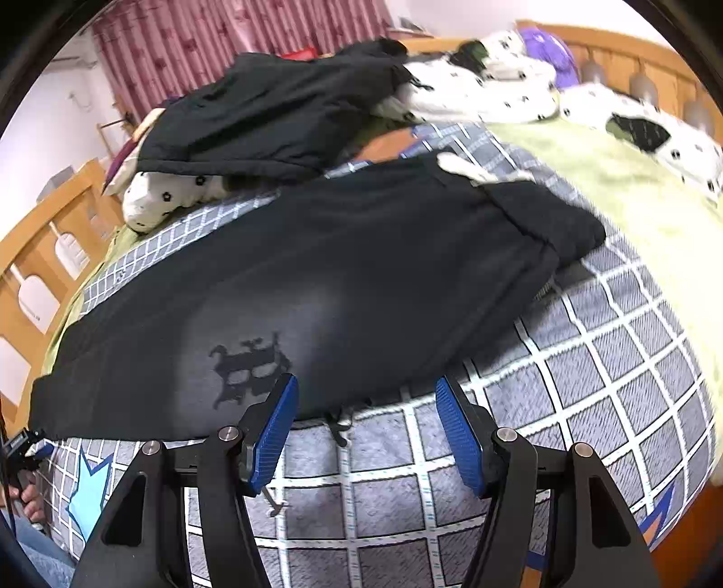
In this photo, of the spot at (582, 281) and the spot at (232, 140), the one closer to the camera is the spot at (582, 281).
In camera coordinates, the spot at (222, 91) has a depth of 37 centimeters.
From the look of it, the spot at (205, 246) is 34 centimeters from the camera.
